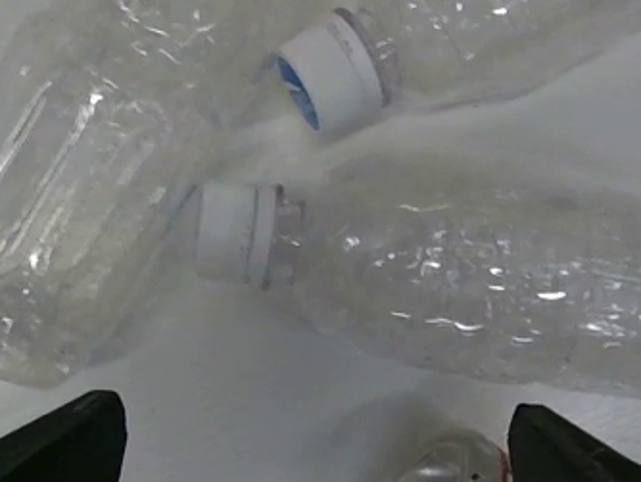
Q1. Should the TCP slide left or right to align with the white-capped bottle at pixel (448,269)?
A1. right

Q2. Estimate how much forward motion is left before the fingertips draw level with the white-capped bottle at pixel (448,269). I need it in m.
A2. 0.107 meters

